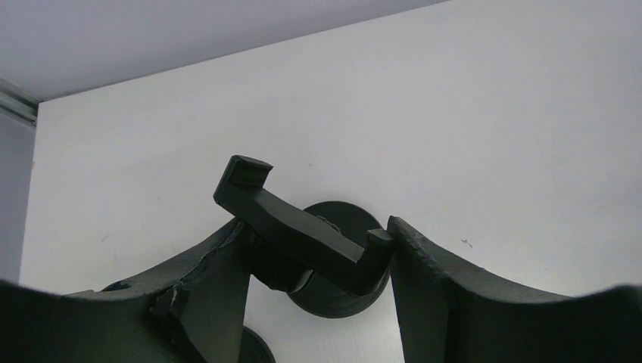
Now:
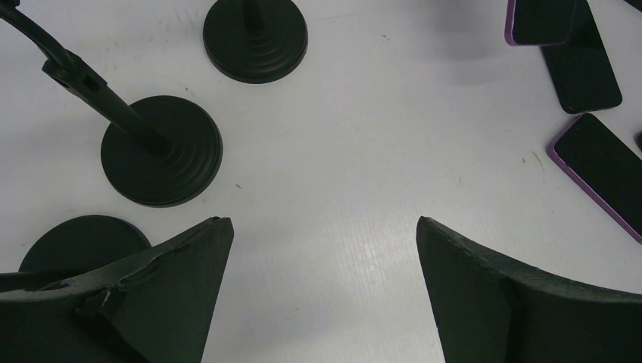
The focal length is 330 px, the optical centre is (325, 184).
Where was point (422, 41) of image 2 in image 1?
[512, 247]
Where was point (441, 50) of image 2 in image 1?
[538, 260]
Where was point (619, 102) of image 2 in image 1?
out of view
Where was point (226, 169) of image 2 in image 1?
out of view
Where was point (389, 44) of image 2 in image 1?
[470, 252]
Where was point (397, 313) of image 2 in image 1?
out of view
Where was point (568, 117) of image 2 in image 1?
out of view
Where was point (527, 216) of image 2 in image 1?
out of view
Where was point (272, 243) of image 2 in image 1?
out of view
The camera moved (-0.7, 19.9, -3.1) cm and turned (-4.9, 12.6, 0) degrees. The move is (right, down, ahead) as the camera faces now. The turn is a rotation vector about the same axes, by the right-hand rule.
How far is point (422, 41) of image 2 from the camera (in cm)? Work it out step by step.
Same point in image 1: (512, 247)
Lens distortion: small
Without the rotation = (512, 247) rotated by (4.9, -12.6, 0) degrees = (424, 214)
Shift in y = 214 - 41 = 173 px
Pixels from centre = 214 - 184 = 30 px
Depth = (focal length * move down - pixels from centre * move ahead) / shift = (330 * 19.9 - 30 * (-3.1)) / 173 = (6567 - (-93)) / 173 = 6660 / 173 = 38.5 cm
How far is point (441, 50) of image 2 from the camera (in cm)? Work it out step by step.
Same point in image 1: (538, 260)
Lens distortion: small
Without the rotation = (538, 260) rotated by (4.9, -12.6, 0) degrees = (444, 224)
Shift in y = 224 - 50 = 174 px
Pixels from centre = 224 - 184 = 40 px
Depth = (focal length * move down - pixels from centre * move ahead) / shift = (330 * 19.9 - 40 * (-3.1)) / 174 = (6567 - (-124)) / 174 = 6691 / 174 = 38.5 cm
